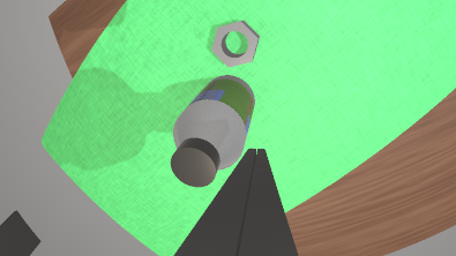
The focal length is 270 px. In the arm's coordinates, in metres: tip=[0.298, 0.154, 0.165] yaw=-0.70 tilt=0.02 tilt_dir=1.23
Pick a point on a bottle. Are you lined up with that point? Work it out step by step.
Bottle: pixel (212, 130)
Spot straight below the gripper: (268, 80)
Error right in the image ≈ -0.032 m
Error up in the image ≈ -0.006 m
Image right, in the arm's axes = (cos(yaw), sin(yaw)) = (cos(-0.70), sin(-0.70)) = (0.765, -0.644)
Image up, in the arm's axes = (-sin(yaw), cos(yaw)) = (0.644, 0.765)
Move = error right · image right + error up · image up = -0.032 · (0.765, -0.644) + (-0.006) · (0.644, 0.765) = (-0.028, 0.016) m
Target = tip + move = (0.298, 0.154) + (-0.028, 0.016) = (0.270, 0.170) m
Length of the move = √((-0.028)² + 0.016²) = 0.032 m
Lined up (within 0.02 m)? 0.032 ≥ 0.02, so no
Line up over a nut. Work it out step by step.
Nut: pixel (229, 54)
Spot straight below the gripper: (268, 80)
Error right in the image ≈ -0.037 m
Error up in the image ≈ 0.028 m
Image right, in the arm's axes = (cos(yaw), sin(yaw)) = (cos(-0.70), sin(-0.70)) = (0.765, -0.644)
Image up, in the arm's axes = (-sin(yaw), cos(yaw)) = (0.644, 0.765)
Move = error right · image right + error up · image up = -0.037 · (0.765, -0.644) + 0.028 · (0.644, 0.765) = (-0.010, 0.045) m
Target = tip + move = (0.298, 0.154) + (-0.010, 0.045) = (0.288, 0.199) m
Length of the move = √((-0.010)² + 0.045²) = 0.046 m
Already lined up (within 0.02 m)? 0.046 ≥ 0.02, so no
